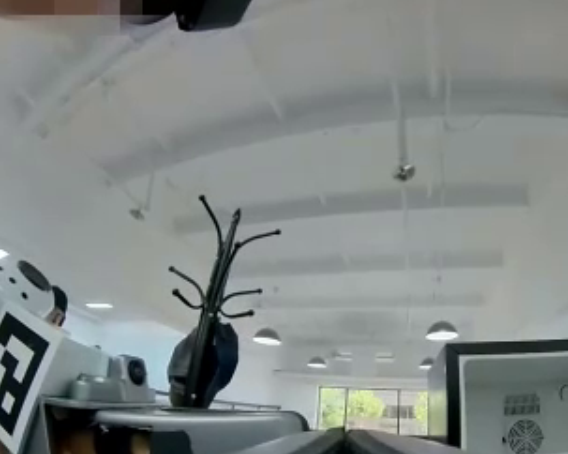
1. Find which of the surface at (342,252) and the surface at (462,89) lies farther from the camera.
the surface at (342,252)
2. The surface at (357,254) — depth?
485 centimeters
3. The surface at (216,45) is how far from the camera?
277 centimeters
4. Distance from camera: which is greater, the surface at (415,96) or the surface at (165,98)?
the surface at (165,98)
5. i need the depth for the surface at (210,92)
320 centimeters
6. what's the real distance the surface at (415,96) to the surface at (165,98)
276 centimeters
